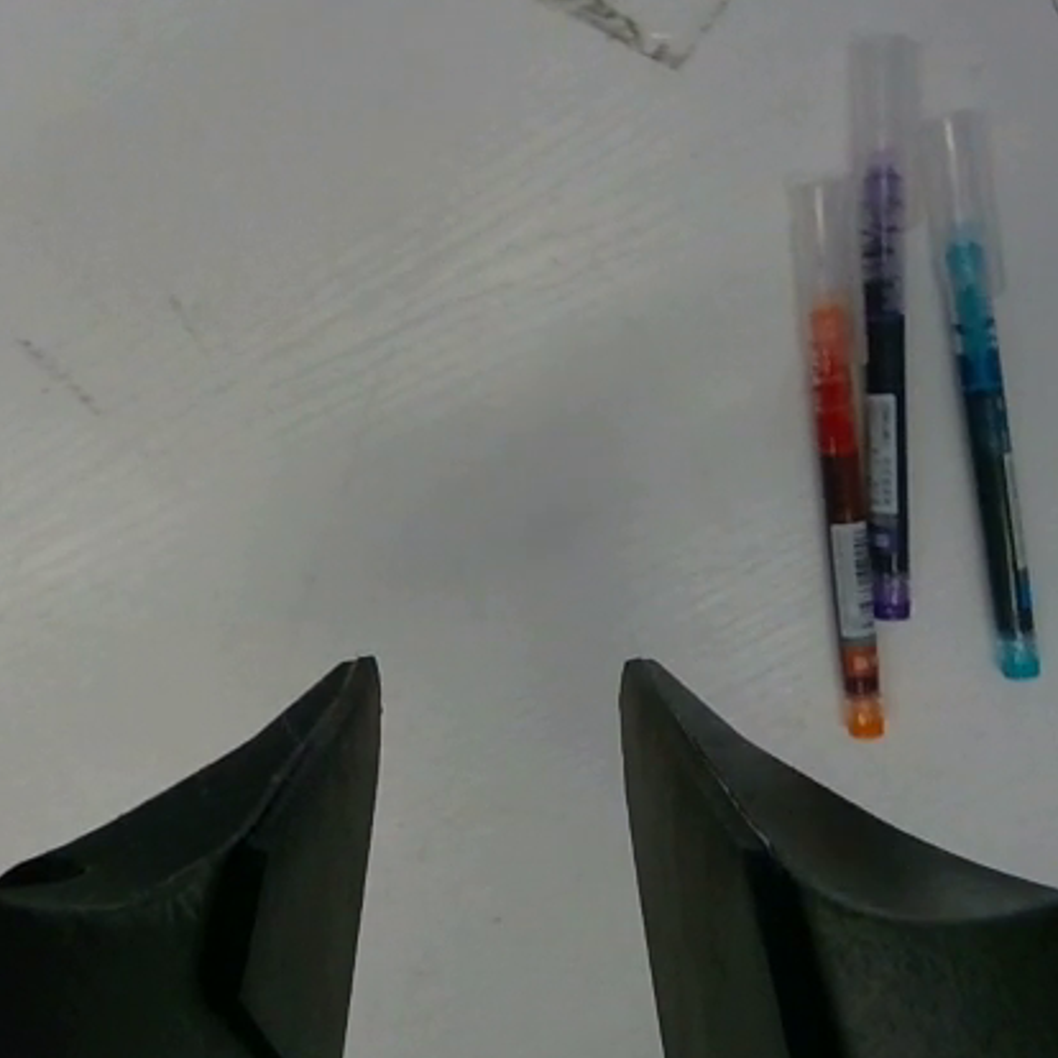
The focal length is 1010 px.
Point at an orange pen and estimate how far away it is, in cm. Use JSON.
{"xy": [824, 228], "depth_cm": 24.8}
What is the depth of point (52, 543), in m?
0.27
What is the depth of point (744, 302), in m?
0.25
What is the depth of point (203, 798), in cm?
9.0
